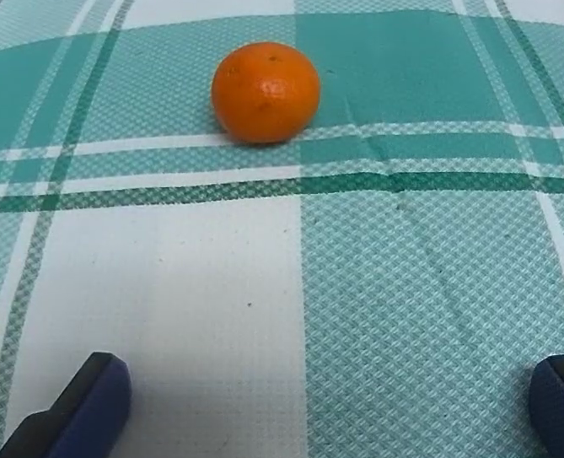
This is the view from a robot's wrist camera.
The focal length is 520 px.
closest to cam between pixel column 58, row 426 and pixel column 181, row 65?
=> Pixel column 58, row 426.
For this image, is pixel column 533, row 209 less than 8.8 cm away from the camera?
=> No.
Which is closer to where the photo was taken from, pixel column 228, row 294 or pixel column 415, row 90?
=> Pixel column 228, row 294.
